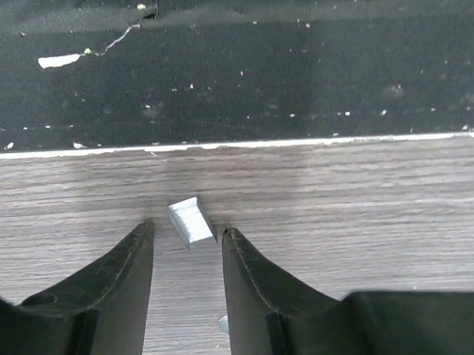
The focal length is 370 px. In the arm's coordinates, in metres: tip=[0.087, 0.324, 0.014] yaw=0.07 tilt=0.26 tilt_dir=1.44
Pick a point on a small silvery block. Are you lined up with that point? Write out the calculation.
Small silvery block: at (190, 222)
Going straight down, the gripper lands at: (186, 227)
Gap right in the picture ≈ 0.001 m
Gap up in the picture ≈ 0.003 m
Picture right, in the arm's axes = (cos(yaw), sin(yaw)) = (cos(0.07), sin(0.07)) = (0.998, 0.070)
Picture up, in the arm's axes = (-sin(yaw), cos(yaw)) = (-0.070, 0.998)
Move = gap right × picture right + gap up × picture up = 0.001 × (0.998, 0.070) + 0.003 × (-0.070, 0.998) = (0.001, 0.003) m
New position = tip + move = (0.087, 0.324) + (0.001, 0.003) = (0.088, 0.327) m
Length of the move = √(0.001² + 0.003²) = 0.003 m
Lined up (within 0.02 m)? 0.003 < 0.02, so yes
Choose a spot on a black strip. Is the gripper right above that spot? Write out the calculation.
Black strip: at (192, 55)
Going straight down, the gripper lands at: (186, 227)
Gap right in the picture ≈ 0.002 m
Gap up in the picture ≈ 0.069 m
Picture right, in the arm's axes = (cos(yaw), sin(yaw)) = (cos(0.07), sin(0.07)) = (0.998, 0.070)
Picture up, in the arm's axes = (-sin(yaw), cos(yaw)) = (-0.070, 0.998)
Move = gap right × picture right + gap up × picture up = 0.002 × (0.998, 0.070) + 0.069 × (-0.070, 0.998) = (-0.003, 0.069) m
New position = tip + move = (0.087, 0.324) + (-0.003, 0.069) = (0.084, 0.393) m
Length of the move = √((-0.003)² + 0.069²) = 0.069 m
Lined up (within 0.02 m)? 0.069 ≥ 0.02, so no
